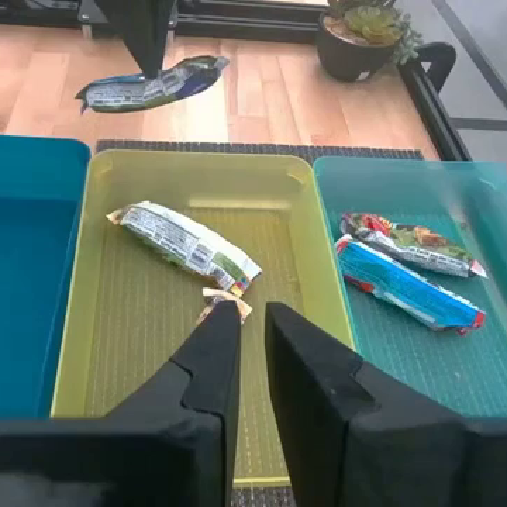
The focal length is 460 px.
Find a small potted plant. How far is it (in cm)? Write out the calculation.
Position in the image: (368, 37)
Edge pixels: (317, 40), (421, 40)
Size in pixels = 421 − 317 = 104 px
True size ≈ 12.7 cm
Distance = focal length × true size ÷ size in pixels = 460 × 12.7 ÷ 104 = 56.2 cm
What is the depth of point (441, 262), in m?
0.41
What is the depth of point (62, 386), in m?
0.28
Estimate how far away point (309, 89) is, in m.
0.58
